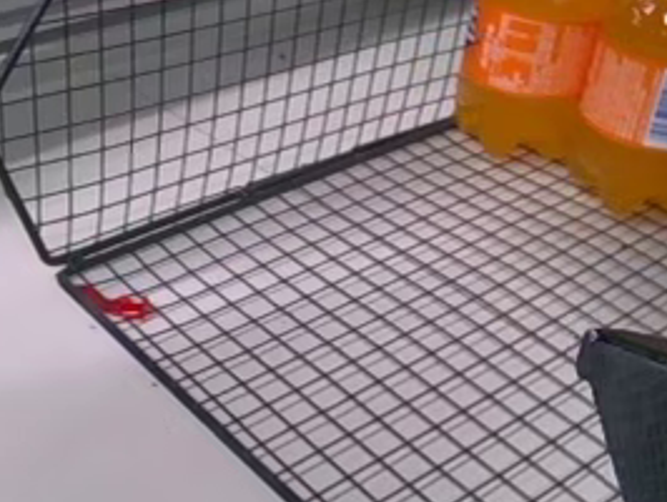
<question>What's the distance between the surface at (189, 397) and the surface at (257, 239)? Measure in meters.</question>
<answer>0.098</answer>
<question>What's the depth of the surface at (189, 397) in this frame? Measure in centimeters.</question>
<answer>31.4</answer>
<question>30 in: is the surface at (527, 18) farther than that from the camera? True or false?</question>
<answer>false</answer>
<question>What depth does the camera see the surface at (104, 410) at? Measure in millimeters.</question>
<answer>304</answer>
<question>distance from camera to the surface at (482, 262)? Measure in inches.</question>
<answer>15.7</answer>
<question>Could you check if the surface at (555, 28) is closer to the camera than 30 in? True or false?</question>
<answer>true</answer>
